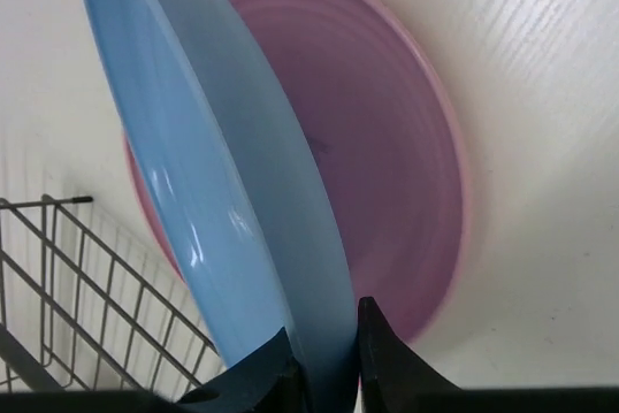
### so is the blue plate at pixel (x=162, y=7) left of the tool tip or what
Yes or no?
Yes.

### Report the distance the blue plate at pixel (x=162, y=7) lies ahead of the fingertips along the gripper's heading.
0.01 meters.

